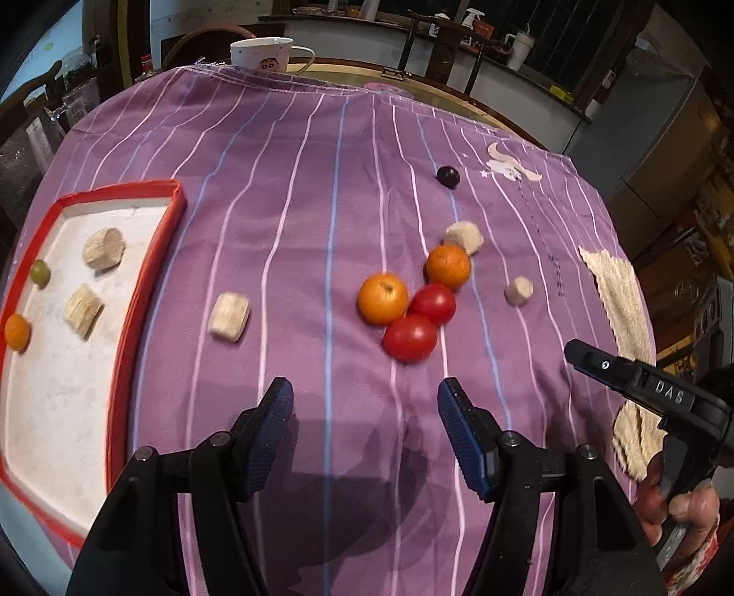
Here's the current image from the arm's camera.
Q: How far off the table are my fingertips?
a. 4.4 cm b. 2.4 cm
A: a
